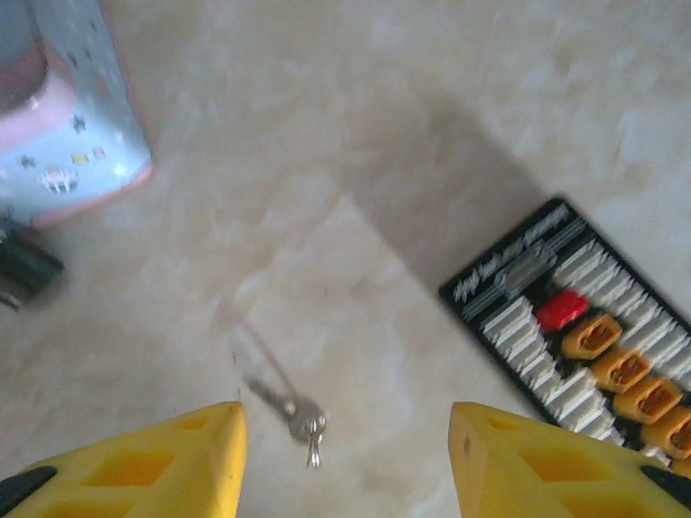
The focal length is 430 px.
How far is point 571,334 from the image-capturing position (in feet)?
0.530

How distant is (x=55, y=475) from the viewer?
63mm

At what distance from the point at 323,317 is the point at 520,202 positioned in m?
0.105

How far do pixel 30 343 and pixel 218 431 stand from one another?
19.6 centimetres

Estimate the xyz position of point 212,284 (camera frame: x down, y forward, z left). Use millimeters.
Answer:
(10, 208, 65)

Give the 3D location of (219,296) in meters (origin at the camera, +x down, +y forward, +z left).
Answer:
(0.016, 0.206, 0.061)

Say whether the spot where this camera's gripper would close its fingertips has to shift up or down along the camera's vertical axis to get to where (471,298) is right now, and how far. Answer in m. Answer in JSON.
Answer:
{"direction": "up", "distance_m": 0.021}

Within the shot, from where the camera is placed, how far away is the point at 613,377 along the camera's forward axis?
15.2cm

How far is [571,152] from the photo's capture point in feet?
0.644

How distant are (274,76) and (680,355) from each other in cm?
22.2

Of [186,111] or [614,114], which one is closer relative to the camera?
[614,114]

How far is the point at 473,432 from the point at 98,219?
0.220 meters

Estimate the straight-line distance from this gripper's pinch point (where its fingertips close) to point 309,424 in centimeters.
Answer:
10.2

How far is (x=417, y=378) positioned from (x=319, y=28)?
190 millimetres

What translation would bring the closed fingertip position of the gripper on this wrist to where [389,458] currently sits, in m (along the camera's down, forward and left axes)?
(0.047, 0.086, -0.018)

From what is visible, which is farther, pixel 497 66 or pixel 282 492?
pixel 497 66

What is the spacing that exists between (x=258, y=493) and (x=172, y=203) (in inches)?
5.77

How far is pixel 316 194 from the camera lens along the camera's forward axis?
0.210 meters

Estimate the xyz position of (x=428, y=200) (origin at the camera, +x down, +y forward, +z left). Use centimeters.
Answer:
(-3.0, 20.1, -3.9)

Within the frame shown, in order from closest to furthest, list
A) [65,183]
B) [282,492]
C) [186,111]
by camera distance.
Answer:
[282,492] < [65,183] < [186,111]

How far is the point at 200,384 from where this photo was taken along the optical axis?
19.8 centimetres

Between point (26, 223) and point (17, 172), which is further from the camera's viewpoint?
point (26, 223)

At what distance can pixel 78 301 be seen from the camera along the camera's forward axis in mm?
216

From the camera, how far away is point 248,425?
0.626ft

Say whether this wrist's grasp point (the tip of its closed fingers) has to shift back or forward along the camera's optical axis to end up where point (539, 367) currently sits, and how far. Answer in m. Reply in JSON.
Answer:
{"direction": "forward", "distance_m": 0.070}

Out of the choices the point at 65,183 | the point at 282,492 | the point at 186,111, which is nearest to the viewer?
the point at 282,492

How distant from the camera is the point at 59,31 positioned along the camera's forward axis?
17.8cm
